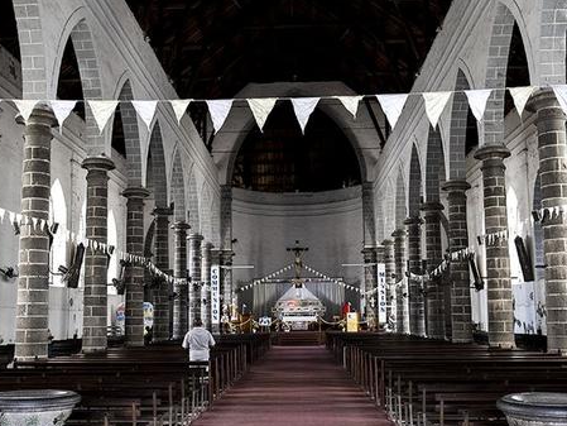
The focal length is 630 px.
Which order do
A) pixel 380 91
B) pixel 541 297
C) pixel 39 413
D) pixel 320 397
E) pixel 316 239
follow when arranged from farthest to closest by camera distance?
pixel 316 239, pixel 380 91, pixel 541 297, pixel 320 397, pixel 39 413

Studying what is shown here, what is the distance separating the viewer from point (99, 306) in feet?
50.2

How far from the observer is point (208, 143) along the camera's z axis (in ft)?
113

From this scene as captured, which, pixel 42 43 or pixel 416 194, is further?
pixel 416 194

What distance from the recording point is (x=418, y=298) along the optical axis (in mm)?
25450

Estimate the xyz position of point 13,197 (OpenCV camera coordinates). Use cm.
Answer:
(-885, -48, 2026)

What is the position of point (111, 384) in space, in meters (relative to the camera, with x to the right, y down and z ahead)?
(-2.14, 2.13, 7.58)

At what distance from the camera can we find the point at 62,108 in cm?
982

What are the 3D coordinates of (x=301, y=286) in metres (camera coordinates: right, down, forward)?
(1.04, 4.43, 37.44)

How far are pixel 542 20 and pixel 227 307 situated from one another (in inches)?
1028

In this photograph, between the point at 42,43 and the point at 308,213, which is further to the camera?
the point at 308,213

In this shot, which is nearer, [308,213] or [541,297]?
[541,297]

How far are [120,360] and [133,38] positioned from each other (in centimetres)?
1031

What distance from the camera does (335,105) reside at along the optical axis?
1381 inches

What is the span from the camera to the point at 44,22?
1223 cm

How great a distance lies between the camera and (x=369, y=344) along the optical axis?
49.9 feet

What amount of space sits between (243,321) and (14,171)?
18758mm

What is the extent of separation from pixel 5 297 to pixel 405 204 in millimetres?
16719

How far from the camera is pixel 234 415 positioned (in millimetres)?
9575

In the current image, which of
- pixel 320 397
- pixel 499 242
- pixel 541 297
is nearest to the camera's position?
pixel 320 397

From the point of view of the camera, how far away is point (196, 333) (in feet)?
36.6

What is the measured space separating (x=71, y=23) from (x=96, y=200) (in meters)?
4.13

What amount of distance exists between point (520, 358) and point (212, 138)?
25.4 meters
